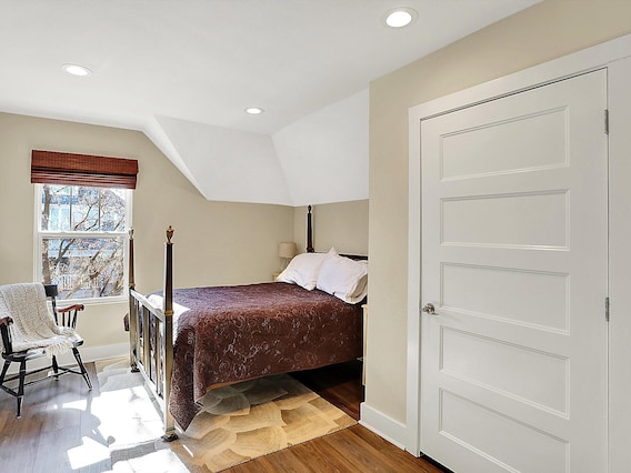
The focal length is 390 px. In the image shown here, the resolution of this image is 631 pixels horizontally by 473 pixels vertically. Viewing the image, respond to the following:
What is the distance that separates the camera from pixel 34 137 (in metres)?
3.57

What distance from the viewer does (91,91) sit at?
290cm

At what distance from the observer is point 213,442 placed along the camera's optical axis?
242 cm

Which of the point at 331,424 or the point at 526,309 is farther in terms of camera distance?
the point at 331,424

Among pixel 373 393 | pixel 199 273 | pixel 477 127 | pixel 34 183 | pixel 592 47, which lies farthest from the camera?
pixel 199 273

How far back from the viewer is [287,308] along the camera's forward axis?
10.2ft

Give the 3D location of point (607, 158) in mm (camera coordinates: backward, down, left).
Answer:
(-1580, -312, -1158)

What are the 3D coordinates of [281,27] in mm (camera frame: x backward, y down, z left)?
(-1999, -1080, 176)

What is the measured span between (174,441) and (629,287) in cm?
252

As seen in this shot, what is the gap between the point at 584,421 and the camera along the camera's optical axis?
165cm

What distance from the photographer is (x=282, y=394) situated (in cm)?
316

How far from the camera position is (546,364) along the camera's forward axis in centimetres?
178

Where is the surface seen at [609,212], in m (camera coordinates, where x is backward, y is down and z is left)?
(-1.58, -0.10, -1.17)

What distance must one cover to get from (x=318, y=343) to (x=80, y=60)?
2565 millimetres

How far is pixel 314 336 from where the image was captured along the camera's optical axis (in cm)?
312

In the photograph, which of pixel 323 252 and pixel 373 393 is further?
pixel 323 252

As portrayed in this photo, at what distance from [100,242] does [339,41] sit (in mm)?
3170

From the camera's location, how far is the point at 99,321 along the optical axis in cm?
388

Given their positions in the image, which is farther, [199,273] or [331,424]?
[199,273]

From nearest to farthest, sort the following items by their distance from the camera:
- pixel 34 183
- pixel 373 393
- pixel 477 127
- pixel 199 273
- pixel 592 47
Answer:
pixel 592 47 → pixel 477 127 → pixel 373 393 → pixel 34 183 → pixel 199 273

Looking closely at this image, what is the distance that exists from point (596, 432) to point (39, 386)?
12.5 ft

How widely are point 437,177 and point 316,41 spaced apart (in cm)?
101

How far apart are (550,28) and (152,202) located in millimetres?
3708
